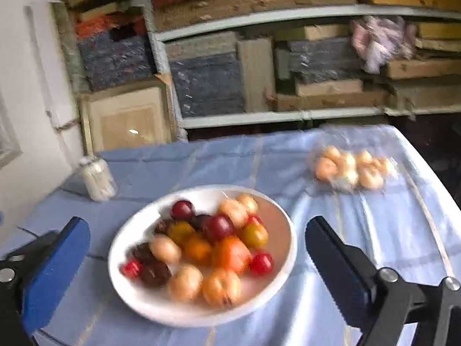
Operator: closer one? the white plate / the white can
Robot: the white plate
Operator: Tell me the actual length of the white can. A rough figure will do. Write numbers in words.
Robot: eleven centimetres
